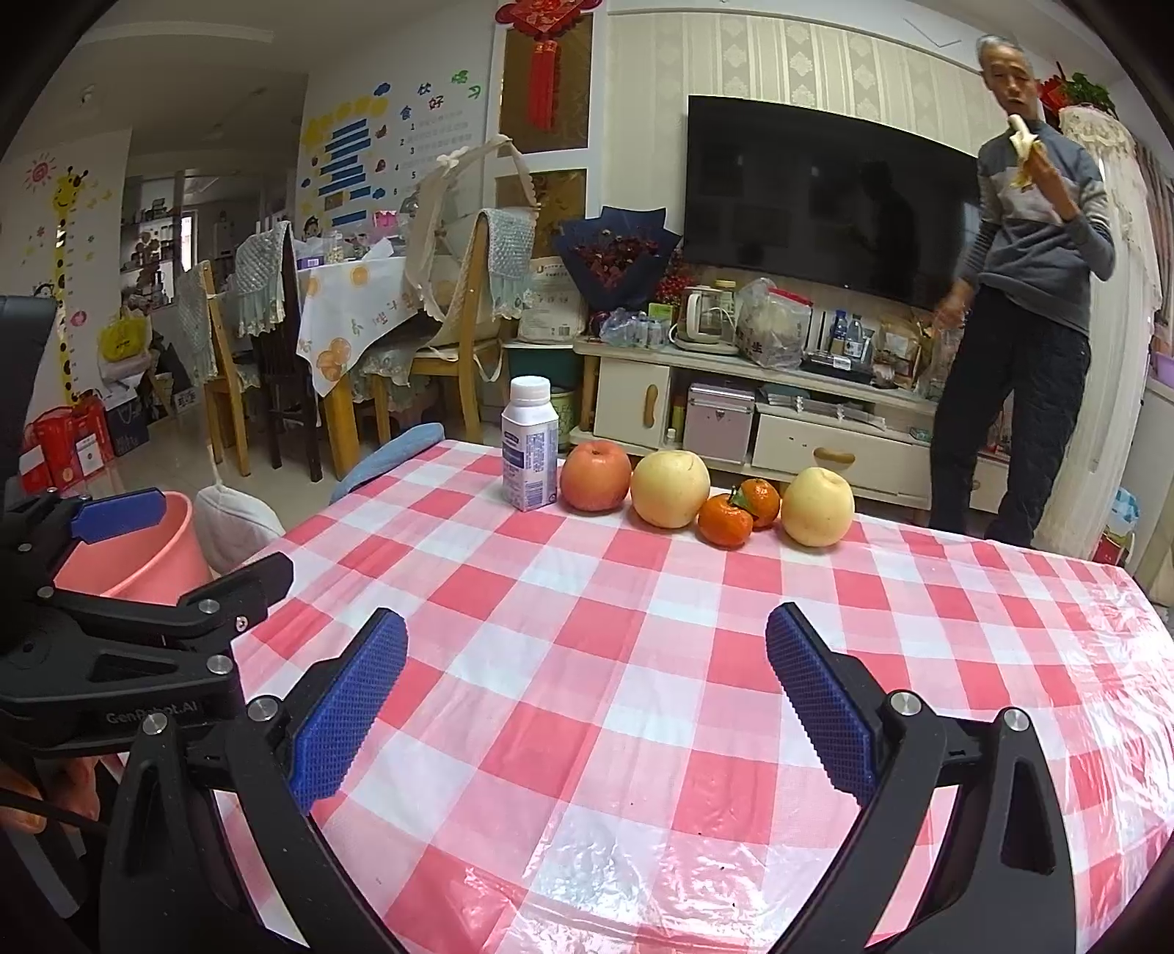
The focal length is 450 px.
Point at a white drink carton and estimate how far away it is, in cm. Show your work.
Location: (529, 456)
Opposite edges: (530, 375), (530, 510)
Span in pixels = 510 − 375 = 135 px
Actual span ≈ 13.9 cm
Depth = focal length × actual span / span in pixels = 450 × 13.9 / 135 = 46.3 cm
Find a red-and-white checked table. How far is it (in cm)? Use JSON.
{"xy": [624, 661], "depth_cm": 29.4}
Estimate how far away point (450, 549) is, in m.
0.40
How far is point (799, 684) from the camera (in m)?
0.09
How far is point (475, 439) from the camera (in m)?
1.53
